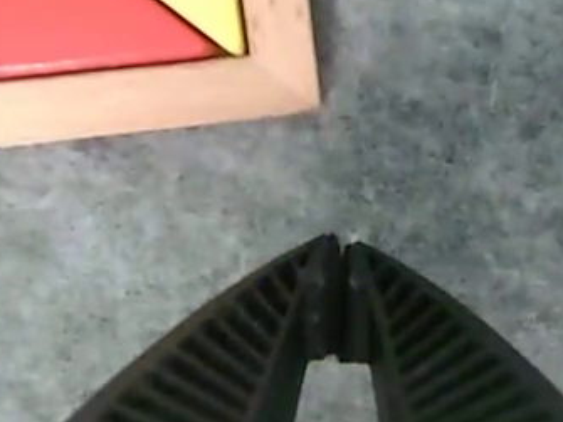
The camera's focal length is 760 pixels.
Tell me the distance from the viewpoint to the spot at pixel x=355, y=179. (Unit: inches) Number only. 5.1
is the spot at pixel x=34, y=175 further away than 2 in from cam Yes
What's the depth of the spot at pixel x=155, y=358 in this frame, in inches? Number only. 4.0
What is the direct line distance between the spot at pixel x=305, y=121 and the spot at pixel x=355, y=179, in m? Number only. 0.013
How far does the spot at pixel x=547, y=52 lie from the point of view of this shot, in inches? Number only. 4.8
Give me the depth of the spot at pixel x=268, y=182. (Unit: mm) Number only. 130
